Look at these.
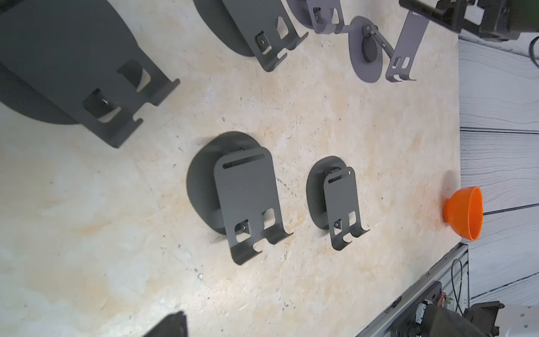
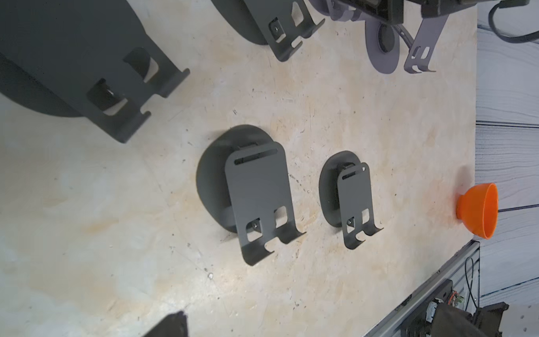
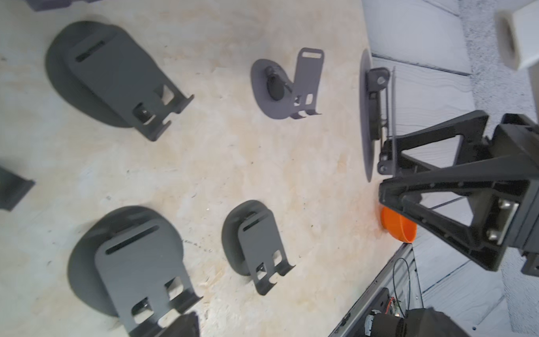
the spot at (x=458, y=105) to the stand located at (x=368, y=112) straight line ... 57.5 centimetres
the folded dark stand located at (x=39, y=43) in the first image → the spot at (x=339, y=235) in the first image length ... 28.8 centimetres
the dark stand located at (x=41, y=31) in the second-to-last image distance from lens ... 14.5 centimetres
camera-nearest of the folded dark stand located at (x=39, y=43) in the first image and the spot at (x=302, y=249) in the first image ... the folded dark stand located at (x=39, y=43) in the first image
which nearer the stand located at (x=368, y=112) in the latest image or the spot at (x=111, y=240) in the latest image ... the stand located at (x=368, y=112) in the latest image
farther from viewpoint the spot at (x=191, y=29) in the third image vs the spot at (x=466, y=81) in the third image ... the spot at (x=466, y=81) in the third image
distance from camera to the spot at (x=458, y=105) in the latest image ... 58.2 centimetres
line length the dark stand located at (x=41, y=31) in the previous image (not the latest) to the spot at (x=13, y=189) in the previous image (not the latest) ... 7.6 centimetres
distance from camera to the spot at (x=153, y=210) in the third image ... 26.1 centimetres
